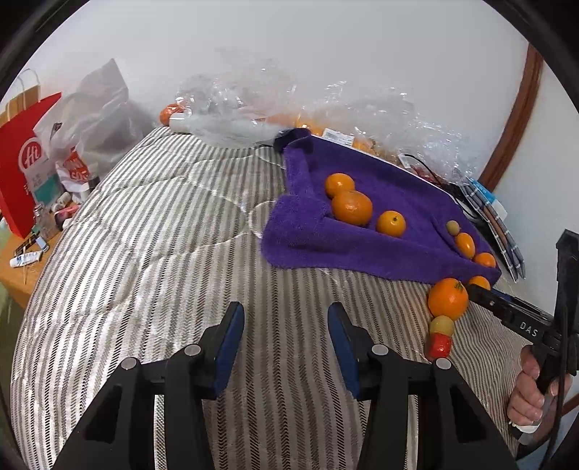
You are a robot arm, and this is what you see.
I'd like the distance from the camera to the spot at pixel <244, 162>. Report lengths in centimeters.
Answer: ~26.1 cm.
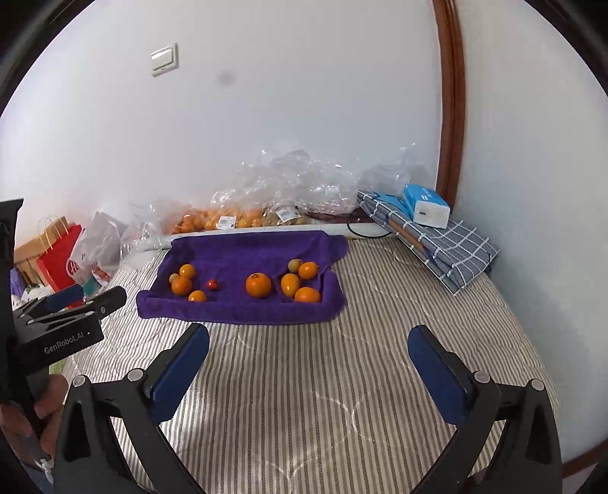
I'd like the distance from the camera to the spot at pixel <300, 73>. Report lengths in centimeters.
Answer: ~46.1 cm.
